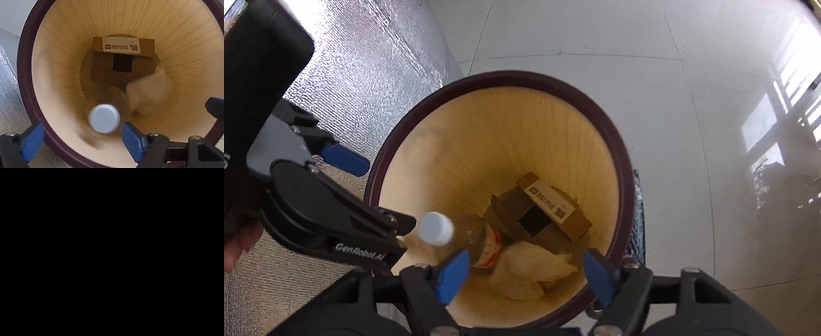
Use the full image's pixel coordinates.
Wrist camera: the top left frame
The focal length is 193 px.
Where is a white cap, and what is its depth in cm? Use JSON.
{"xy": [104, 117], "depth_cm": 23.5}
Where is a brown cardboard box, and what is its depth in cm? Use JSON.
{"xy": [122, 56], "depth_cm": 38.8}
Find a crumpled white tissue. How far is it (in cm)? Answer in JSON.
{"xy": [149, 90], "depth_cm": 35.5}
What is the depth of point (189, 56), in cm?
27.0
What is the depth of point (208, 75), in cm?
22.6
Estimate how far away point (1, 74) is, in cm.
32.5
